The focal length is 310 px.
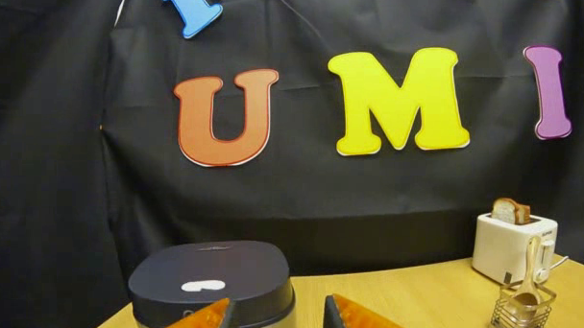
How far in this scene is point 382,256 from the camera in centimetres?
71.8

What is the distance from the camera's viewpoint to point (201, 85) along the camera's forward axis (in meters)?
0.80

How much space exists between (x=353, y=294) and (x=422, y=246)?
0.776ft

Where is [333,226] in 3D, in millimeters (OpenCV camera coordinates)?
(102, 173, 719)

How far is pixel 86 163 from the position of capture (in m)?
0.76

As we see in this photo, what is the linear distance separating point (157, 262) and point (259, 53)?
657 millimetres

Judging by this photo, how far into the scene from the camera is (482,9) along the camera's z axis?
593mm

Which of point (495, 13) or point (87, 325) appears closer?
point (495, 13)

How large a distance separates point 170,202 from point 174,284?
1.735 ft

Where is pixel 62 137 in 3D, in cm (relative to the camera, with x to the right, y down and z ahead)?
(-65.9, -9.1, 69.5)

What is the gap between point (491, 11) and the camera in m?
0.58

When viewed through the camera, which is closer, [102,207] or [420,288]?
[420,288]

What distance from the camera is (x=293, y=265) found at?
2.482 ft

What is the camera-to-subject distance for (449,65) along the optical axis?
62.9cm

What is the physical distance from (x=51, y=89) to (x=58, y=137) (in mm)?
168

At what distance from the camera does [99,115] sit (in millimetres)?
803

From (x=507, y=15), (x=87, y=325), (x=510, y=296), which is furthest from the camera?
(x=87, y=325)

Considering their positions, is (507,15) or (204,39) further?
(204,39)

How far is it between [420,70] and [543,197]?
0.48 m

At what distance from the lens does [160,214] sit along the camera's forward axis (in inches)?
31.74

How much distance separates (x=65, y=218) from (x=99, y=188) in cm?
15.2

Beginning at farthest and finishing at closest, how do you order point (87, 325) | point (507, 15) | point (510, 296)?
point (87, 325)
point (507, 15)
point (510, 296)

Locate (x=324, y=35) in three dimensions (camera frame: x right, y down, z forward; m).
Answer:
(0.085, -0.381, 0.725)
